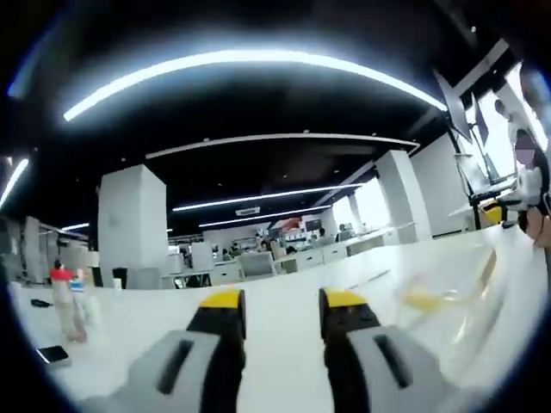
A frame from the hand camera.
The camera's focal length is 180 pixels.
Is point (361, 188) farther from the camera than point (133, 227), or is it the other way around?
A. point (361, 188)
B. point (133, 227)
A

How far is point (186, 312) from me, looking through this camera?
A. 0.47 metres
B. 0.86 metres
A

Could you estimate how far point (340, 188) is from the camera?
A. 3.04 metres
B. 5.18 metres
B

How far off is point (250, 237) from whoever took this picture?
A. 21.73 metres
B. 4.90 metres
C. 10.32 metres
D. 2.33 metres
B

Between point (186, 312) and point (361, 188), what's the distance?
A. 24.08 metres
B. 11.58 metres
C. 5.57 metres
C

